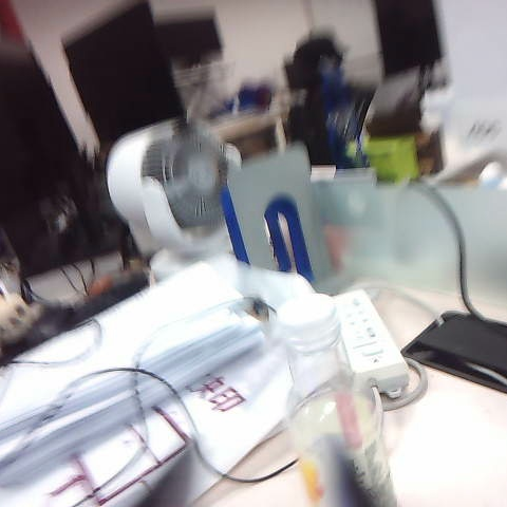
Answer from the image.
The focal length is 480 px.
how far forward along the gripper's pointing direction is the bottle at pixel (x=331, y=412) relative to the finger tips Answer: 137 millimeters
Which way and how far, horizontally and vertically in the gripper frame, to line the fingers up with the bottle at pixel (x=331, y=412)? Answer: Right: 19 millimeters / down: 155 millimeters
